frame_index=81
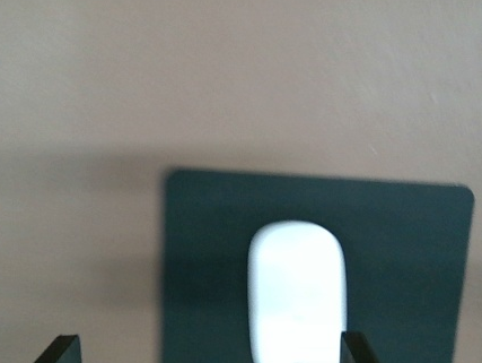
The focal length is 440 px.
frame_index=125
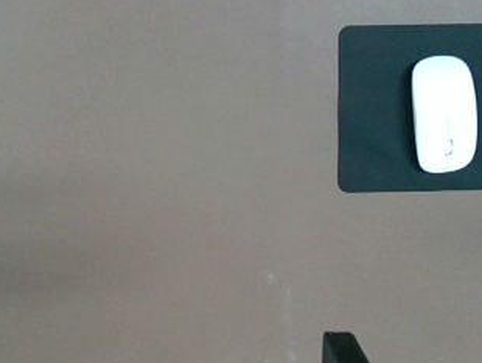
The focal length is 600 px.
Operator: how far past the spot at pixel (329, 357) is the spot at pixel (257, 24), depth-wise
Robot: 418 millimetres
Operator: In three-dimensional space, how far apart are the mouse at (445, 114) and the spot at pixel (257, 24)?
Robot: 195 millimetres
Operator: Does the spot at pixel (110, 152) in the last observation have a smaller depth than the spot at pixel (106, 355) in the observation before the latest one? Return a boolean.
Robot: false
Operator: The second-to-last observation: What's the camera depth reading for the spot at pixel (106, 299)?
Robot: 314 millimetres
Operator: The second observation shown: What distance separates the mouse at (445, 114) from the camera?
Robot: 577 millimetres
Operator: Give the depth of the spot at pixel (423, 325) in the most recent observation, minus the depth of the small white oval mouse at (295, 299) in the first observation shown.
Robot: 367 millimetres
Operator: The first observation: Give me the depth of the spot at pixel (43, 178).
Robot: 303 millimetres
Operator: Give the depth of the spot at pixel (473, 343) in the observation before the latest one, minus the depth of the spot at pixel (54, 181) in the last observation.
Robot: -282 millimetres
